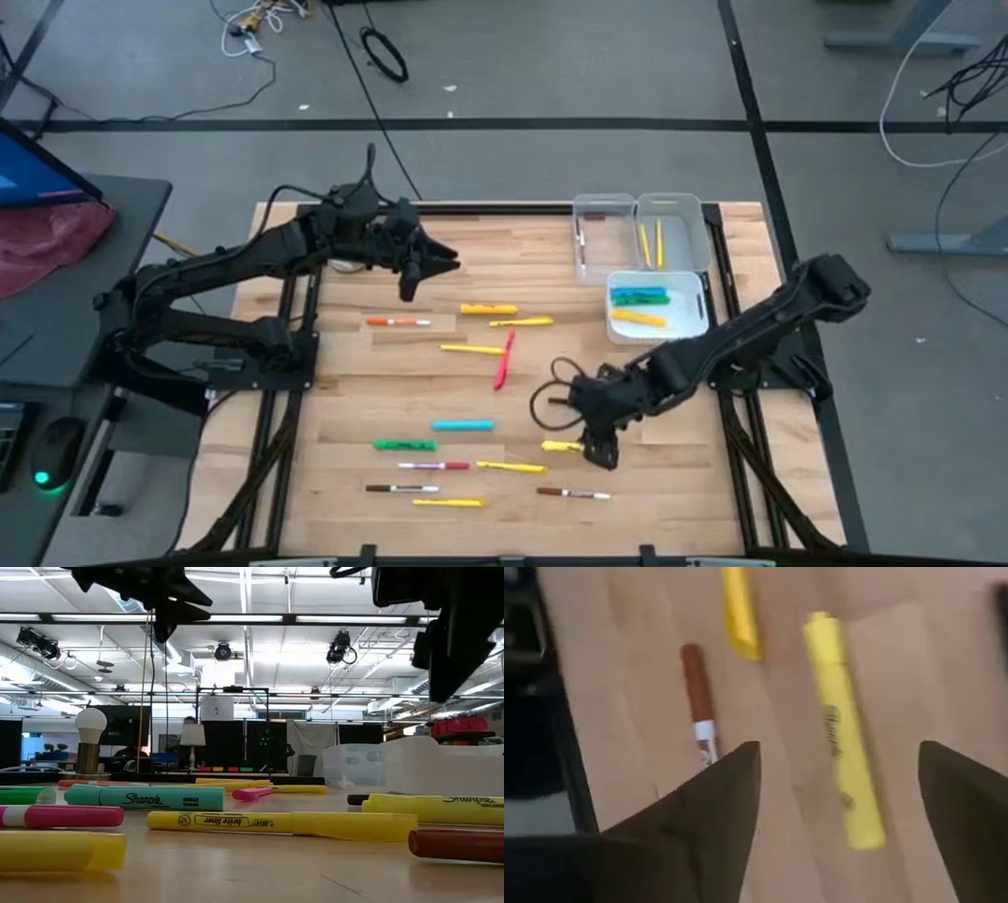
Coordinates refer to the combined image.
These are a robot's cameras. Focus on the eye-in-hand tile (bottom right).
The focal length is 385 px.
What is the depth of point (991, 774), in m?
0.084
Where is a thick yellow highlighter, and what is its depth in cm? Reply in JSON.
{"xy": [843, 727], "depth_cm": 19.1}
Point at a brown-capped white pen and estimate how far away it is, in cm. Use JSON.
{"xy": [700, 700], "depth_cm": 22.4}
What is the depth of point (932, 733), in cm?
19.2
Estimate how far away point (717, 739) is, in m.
0.230
